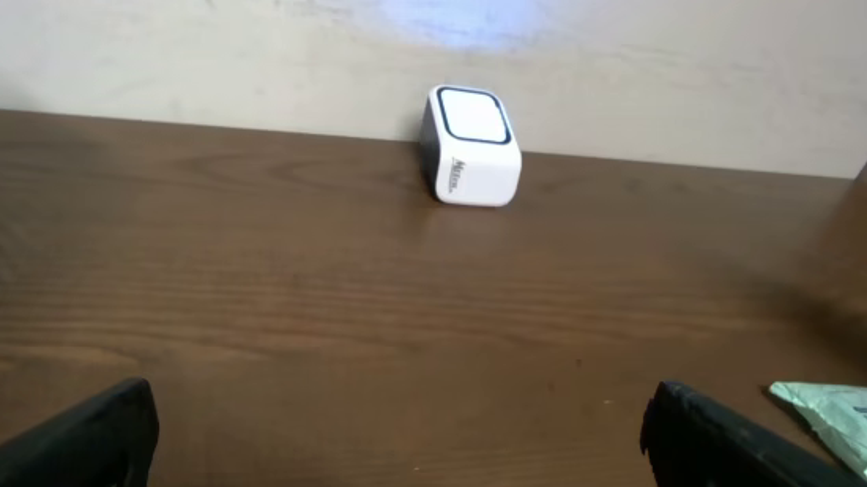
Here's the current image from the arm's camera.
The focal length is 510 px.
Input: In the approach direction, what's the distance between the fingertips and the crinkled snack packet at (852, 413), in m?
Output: 0.173 metres
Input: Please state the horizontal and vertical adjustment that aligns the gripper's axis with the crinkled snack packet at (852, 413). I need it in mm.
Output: right 295 millimetres, down 181 millimetres
